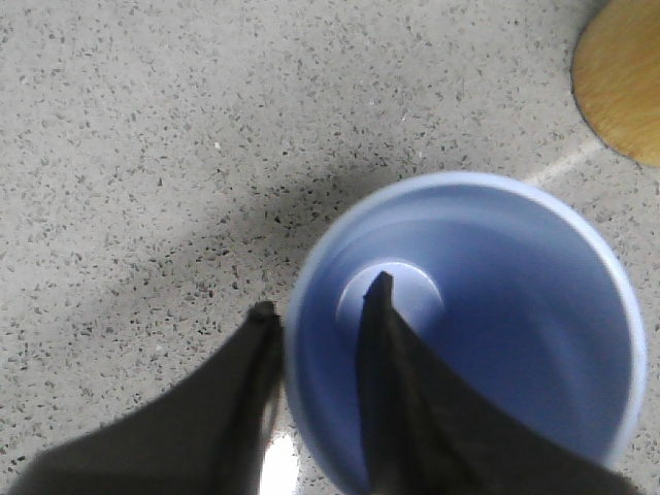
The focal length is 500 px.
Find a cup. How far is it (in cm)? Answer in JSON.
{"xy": [517, 293], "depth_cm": 15.1}
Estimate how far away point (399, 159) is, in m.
0.222
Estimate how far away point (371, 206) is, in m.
0.114
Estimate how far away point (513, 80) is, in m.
0.227
